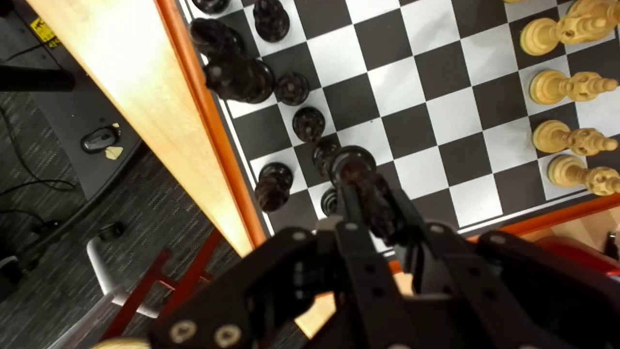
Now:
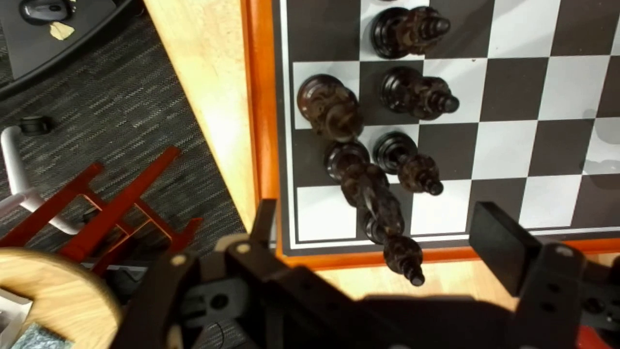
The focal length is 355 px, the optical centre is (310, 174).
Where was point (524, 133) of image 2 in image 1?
[431, 157]
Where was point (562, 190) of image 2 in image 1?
[482, 189]
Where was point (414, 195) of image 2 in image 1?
hidden
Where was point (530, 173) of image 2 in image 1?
[450, 184]
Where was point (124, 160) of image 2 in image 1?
[186, 241]
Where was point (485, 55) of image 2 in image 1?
[378, 115]
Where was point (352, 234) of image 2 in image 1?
hidden
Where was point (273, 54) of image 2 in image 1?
[236, 159]
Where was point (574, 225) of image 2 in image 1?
[505, 213]
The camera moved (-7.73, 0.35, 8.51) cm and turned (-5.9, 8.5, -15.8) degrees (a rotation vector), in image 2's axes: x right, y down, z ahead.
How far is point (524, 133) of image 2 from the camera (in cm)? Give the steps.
In image 1: (431, 157)
Lens distortion: small
Corrected for the turn = (431, 157) rotated by (5.9, -8.5, 15.8) degrees = (381, 147)
Parallax in x = 381 - 524 = -143 px
Pixels from centre = 381 - 310 = 71 px
Depth = (focal length * move right - pixels from centre * move ahead) / parallax = (355 * (-7.73) - 71 * 8.51) / (-143) = (-2744.15 - 604.21) / (-143) = -3348.36 / (-143) = 23.4 cm
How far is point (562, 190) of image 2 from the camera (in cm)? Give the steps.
In image 1: (482, 189)
Lens distortion: small
Corrected for the turn = (482, 189) rotated by (5.9, -8.5, 15.8) degrees = (416, 190)
Parallax in x = 416 - 562 = -146 px
Pixels from centre = 416 - 310 = 106 px
Depth = (focal length * move right - pixels from centre * move ahead) / parallax = (355 * (-7.73) - 106 * 8.51) / (-146) = (-2744.15 - 902.06) / (-146) = -3646.21 / (-146) = 25.0 cm
